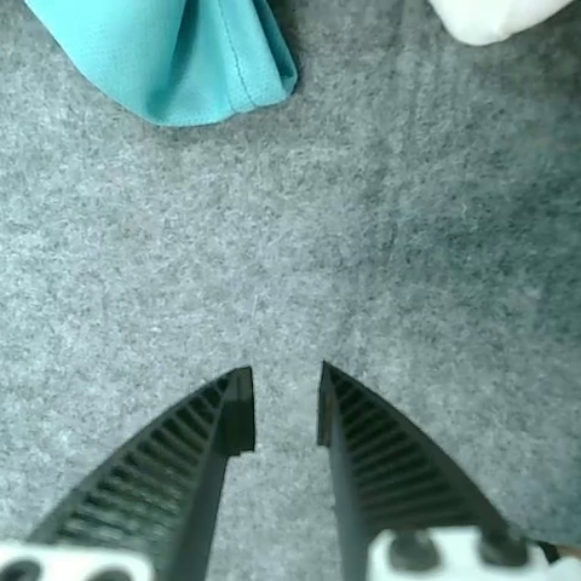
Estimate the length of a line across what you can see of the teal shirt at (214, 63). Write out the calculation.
Actual size ~ 6.1 cm
Edge pixels: (73, 63), (294, 63)
Size in pixels = 294 - 73 = 221 px
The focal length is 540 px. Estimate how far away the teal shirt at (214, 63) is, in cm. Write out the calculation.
Distance from the camera = focal length * actual size / size in pixels = 540 * 6.1 / 221 = 14.9 cm
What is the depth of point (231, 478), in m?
0.19
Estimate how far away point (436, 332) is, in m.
0.17
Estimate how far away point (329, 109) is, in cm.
16.2
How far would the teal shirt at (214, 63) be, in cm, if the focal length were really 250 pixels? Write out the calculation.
Distance from the camera = focal length * actual size / size in pixels = 250 * 6.1 / 221 = 6.9 cm
